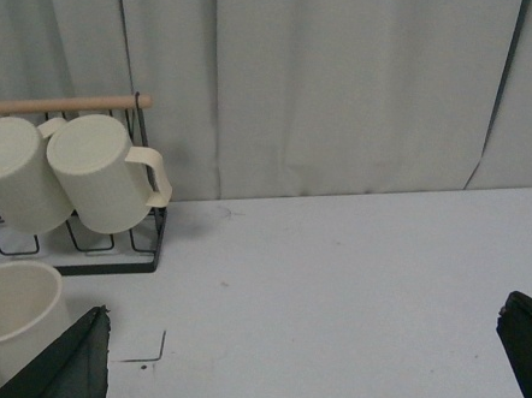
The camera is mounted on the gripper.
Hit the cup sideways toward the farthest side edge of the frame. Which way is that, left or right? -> right
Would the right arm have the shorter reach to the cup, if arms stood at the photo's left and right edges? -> no
